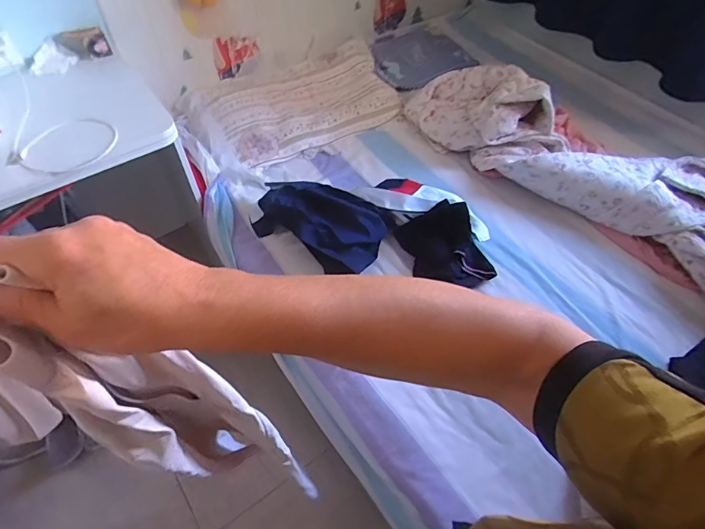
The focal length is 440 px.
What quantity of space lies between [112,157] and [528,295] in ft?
3.503

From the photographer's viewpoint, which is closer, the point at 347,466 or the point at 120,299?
the point at 120,299

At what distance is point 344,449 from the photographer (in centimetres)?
113.3

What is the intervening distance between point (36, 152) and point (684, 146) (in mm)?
1657

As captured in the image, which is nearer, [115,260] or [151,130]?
[115,260]

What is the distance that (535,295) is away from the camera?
112.0cm

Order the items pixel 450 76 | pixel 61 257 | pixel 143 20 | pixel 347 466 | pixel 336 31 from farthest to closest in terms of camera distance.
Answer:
1. pixel 336 31
2. pixel 450 76
3. pixel 143 20
4. pixel 347 466
5. pixel 61 257

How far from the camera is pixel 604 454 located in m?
0.229

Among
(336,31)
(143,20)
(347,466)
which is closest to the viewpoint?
(347,466)

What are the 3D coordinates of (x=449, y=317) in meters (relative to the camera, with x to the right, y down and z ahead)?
(0.061, 0.033, 0.274)

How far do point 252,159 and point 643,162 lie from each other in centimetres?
111.0

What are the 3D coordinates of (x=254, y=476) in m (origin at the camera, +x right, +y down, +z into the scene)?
(-0.274, 0.596, 1.246)

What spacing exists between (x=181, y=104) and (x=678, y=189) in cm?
149.1

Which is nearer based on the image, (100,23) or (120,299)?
(120,299)

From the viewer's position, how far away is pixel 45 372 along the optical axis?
0.250m

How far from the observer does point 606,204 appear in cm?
112.5

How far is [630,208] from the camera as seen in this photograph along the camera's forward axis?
3.588 ft

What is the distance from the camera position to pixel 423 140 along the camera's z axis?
1.457 meters

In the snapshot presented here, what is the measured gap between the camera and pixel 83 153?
1029 mm

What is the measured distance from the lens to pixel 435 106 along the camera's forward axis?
4.934 feet

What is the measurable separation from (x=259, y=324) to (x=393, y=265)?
0.959 metres

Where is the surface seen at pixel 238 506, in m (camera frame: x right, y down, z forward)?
(-0.315, 0.667, 1.220)

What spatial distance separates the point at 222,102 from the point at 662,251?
1.371 m
